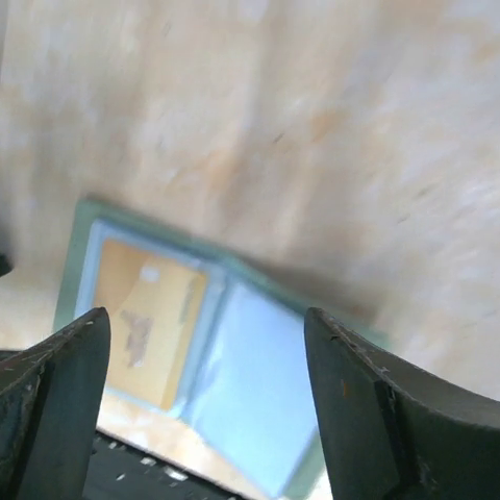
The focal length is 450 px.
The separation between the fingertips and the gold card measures 7.5 centimetres.
